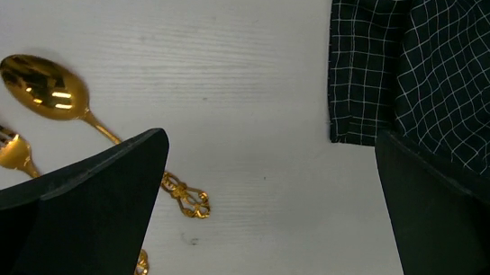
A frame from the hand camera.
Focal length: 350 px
For the longest reach from an image edge to the gold fork at (13, 149), should the arm enter from the right or left edge?
Answer: Right.
In pixel coordinates with the origin at the top-left and y increasing downward, which has the larger y value: the gold fork at (13, 149) or the gold spoon at (44, 91)?
Answer: The gold fork.
